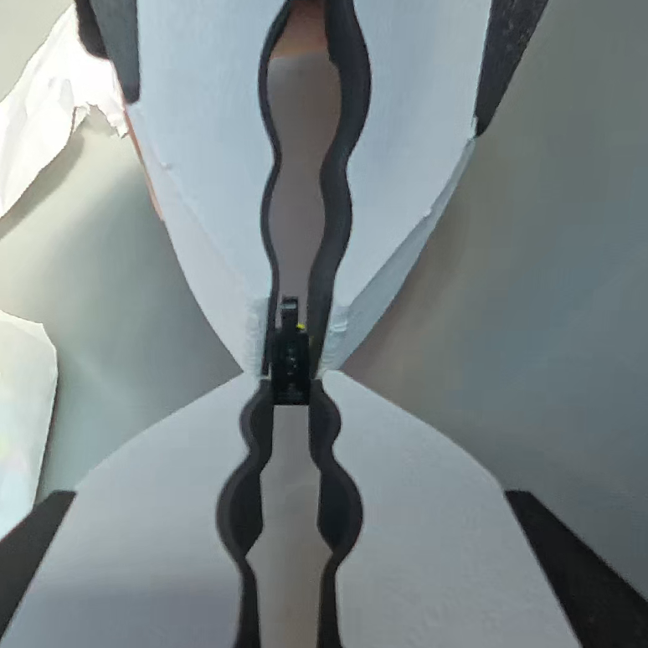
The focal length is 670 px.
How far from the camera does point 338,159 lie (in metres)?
0.135

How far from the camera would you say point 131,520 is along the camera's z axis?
8.6 cm

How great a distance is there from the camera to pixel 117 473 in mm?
95

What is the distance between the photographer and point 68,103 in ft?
1.093

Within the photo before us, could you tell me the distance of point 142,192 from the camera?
294 millimetres

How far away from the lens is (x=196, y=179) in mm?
127

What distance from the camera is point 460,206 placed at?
197 mm
